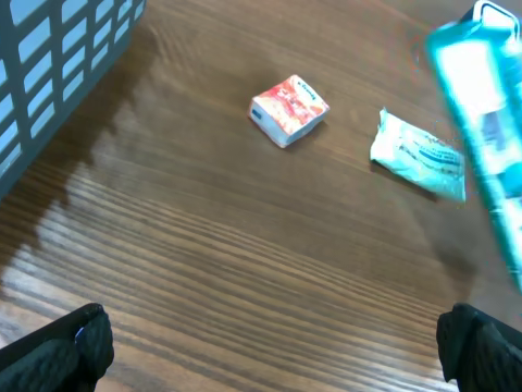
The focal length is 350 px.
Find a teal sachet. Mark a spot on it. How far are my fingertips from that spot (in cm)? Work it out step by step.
Where the fingertips would meet: pixel (276, 322), depth ≈ 9.5 cm
Teal sachet: pixel (418, 152), depth ≈ 39.5 cm
Forward = object depth - fingertip depth = 39.5 - 9.5 = 30.0 cm
Right of the fingertips ≈ 15.6 cm
Down from the fingertips ≈ -8.3 cm
Straight-line distance = sqrt(forward^2 + right^2 + down^2) = sqrt(30.0^2 + 15.6^2 + (-8.3)^2) = 34.8 cm
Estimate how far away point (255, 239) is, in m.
0.303
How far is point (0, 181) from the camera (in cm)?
22.8
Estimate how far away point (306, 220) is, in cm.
33.1
